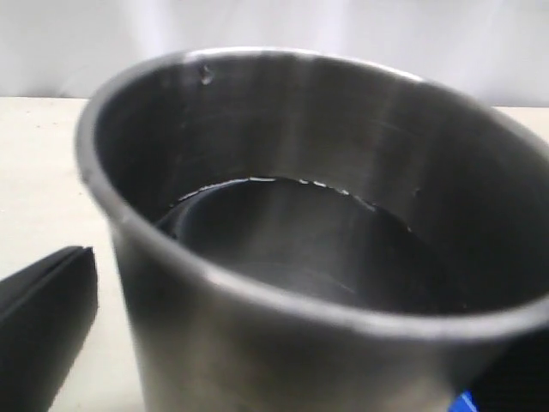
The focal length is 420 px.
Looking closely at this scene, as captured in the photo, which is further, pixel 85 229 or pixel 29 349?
pixel 85 229

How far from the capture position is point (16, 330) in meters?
0.085

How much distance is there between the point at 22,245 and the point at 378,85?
0.725 feet

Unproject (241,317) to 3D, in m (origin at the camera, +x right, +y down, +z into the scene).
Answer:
(-0.003, 0.014, 0.047)

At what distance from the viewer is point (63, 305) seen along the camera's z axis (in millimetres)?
102

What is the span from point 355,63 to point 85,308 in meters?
0.096

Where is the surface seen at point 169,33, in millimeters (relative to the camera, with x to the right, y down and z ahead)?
(-96, -142, 394)

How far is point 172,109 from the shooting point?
0.100 m

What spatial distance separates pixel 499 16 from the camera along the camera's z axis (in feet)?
1.502

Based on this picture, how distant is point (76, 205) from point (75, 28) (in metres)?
0.187

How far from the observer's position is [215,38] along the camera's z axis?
15.95 inches

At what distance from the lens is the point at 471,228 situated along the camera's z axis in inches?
3.98

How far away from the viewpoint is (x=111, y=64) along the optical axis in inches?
15.78

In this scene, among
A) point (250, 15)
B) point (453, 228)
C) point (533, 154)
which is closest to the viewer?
point (533, 154)

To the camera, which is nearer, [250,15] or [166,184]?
[166,184]

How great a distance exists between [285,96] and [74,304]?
77mm

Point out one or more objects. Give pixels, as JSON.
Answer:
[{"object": "blue lid", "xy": [463, 402]}, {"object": "cup", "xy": [292, 258]}]

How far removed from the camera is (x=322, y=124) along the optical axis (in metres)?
0.122
